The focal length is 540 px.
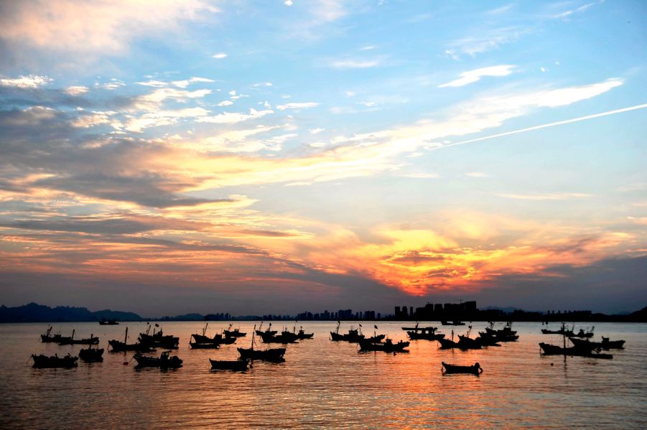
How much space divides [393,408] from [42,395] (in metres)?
40.4

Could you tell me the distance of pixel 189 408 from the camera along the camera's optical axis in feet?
178

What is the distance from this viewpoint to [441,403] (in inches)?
2276

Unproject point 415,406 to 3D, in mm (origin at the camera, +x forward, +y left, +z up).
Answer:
(55750, -9458, -19728)

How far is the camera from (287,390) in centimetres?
6650

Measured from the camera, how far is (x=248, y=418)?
49.7 m

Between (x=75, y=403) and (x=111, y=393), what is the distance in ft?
23.3

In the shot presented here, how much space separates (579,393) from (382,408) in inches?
1027

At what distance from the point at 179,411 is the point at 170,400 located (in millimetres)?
6483

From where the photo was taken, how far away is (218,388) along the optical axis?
67875 millimetres

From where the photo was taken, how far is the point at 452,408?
54.6 meters

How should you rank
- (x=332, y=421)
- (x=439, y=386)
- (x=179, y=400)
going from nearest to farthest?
(x=332, y=421) → (x=179, y=400) → (x=439, y=386)

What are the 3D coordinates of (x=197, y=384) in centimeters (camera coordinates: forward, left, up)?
(7106, 1658, -2223)

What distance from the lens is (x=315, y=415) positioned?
50875mm

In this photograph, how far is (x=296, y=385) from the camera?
230 feet

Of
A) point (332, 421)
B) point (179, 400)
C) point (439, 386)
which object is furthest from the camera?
point (439, 386)

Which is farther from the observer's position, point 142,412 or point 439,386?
point 439,386

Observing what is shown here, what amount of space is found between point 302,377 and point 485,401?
95.7ft

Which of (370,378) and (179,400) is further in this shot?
(370,378)

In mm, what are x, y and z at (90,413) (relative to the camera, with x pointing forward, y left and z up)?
(52438, 22587, -19181)

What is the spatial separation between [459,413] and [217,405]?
24172 millimetres

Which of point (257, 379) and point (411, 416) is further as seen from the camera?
point (257, 379)

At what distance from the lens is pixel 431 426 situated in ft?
153
